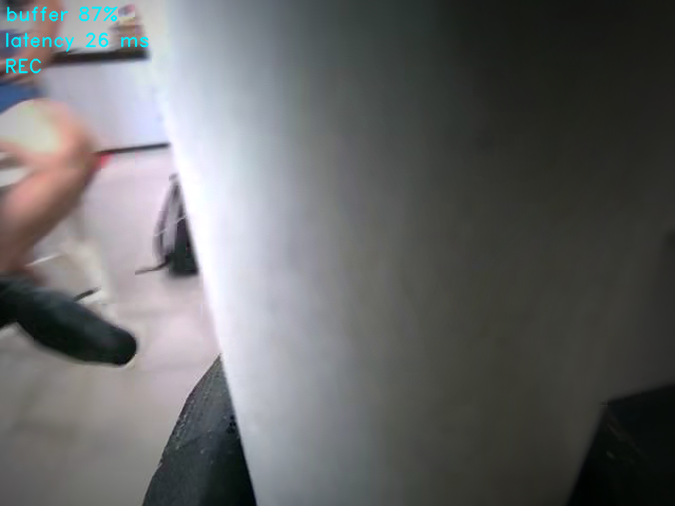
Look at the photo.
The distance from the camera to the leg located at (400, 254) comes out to 51 mm.
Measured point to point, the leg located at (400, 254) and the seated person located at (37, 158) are 1038 mm apart.
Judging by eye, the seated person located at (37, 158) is 851 mm from the camera.
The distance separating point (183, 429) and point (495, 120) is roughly 61 mm.
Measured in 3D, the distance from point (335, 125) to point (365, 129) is 3 mm.
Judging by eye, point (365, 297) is 53 mm from the camera.
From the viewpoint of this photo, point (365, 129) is 46 mm away.
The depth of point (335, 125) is 46 mm.
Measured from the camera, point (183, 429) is 65 mm away.
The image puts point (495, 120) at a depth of 44 mm.
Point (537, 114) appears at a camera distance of 43 mm.
